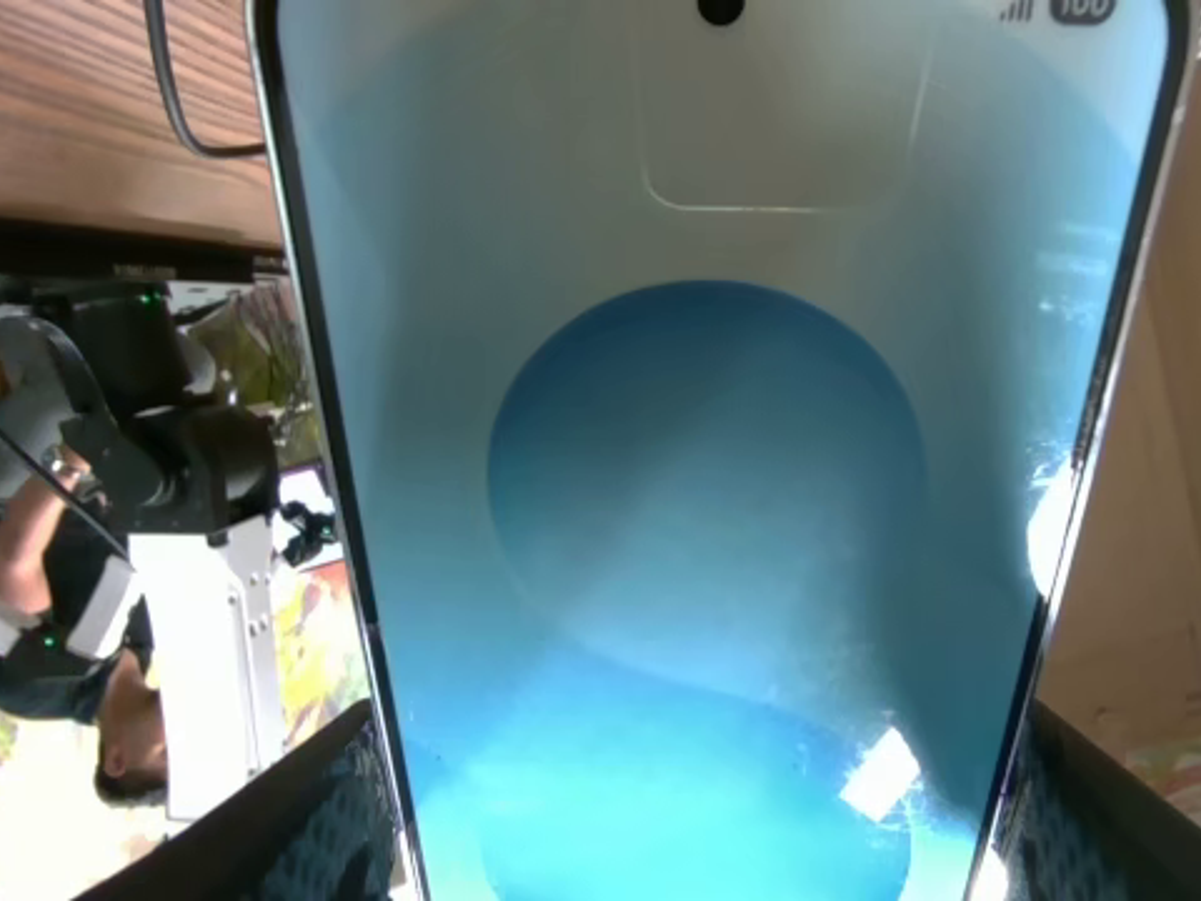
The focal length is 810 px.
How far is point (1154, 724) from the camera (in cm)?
98.2
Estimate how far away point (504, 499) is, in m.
0.076
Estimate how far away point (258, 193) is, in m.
0.444
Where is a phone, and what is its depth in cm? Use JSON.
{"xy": [719, 239], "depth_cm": 6.5}
